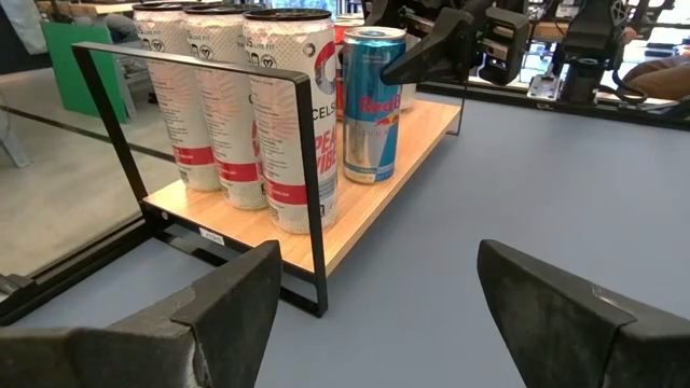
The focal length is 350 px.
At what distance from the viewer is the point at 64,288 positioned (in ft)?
0.994

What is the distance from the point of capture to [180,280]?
1.032 ft

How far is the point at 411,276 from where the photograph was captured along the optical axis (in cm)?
32.0

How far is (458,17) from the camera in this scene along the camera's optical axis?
0.950 feet

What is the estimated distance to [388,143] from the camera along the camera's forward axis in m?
0.334

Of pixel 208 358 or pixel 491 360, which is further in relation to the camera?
pixel 491 360

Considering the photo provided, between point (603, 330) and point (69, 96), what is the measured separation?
3800 millimetres

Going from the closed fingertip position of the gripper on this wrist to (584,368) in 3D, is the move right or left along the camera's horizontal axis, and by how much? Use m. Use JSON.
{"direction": "right", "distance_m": 0.034}

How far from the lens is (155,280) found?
1.028 feet

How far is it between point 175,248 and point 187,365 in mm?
334

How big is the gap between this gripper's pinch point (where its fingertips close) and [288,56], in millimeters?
144

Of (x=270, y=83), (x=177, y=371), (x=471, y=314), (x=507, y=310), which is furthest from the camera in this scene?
(x=471, y=314)

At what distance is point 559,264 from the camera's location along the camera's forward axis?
333mm

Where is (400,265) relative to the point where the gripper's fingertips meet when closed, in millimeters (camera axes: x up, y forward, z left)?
(-46, 223, -40)

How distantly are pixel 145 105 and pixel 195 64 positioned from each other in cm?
364.0

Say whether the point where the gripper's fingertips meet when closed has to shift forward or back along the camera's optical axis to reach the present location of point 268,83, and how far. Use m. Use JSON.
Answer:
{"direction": "forward", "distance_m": 0.106}

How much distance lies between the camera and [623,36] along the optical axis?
57.5cm

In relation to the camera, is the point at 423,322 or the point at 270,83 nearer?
the point at 270,83

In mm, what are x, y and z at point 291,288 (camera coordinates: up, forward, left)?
(-80, 307, 50)

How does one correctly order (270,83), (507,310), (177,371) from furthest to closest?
1. (270,83)
2. (507,310)
3. (177,371)

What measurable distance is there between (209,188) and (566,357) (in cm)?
31.5

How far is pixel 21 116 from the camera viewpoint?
2.925 m

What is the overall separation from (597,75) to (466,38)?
49.6 centimetres

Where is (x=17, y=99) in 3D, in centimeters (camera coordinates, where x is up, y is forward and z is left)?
(91.0, 321.8, 307.3)

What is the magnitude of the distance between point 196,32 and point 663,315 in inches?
10.42

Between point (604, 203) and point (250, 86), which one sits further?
point (604, 203)

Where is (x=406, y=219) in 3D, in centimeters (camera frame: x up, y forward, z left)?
(-2.5, 39.6, -6.7)
